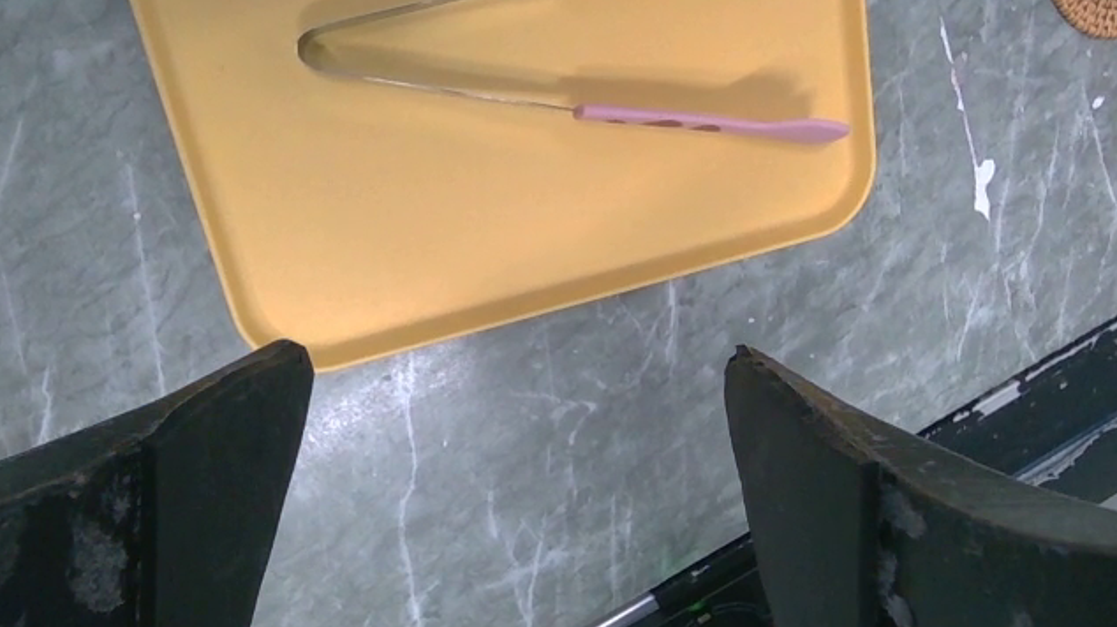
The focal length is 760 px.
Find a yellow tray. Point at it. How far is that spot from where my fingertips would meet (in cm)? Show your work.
Where the fingertips would meet: pixel (513, 356), depth: about 14.9 cm
Yellow tray: pixel (418, 217), depth: about 33.5 cm
Forward = object depth - fingertip depth = 33.5 - 14.9 = 18.6 cm
Right of the fingertips: about -4.9 cm
Down from the fingertips: about -3.9 cm
Straight-line distance = sqrt(forward^2 + right^2 + down^2) = sqrt(18.6^2 + (-4.9)^2 + (-3.9)^2) = 19.6 cm
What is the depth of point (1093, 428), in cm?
47.1
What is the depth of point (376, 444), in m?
0.36
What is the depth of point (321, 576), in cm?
36.6
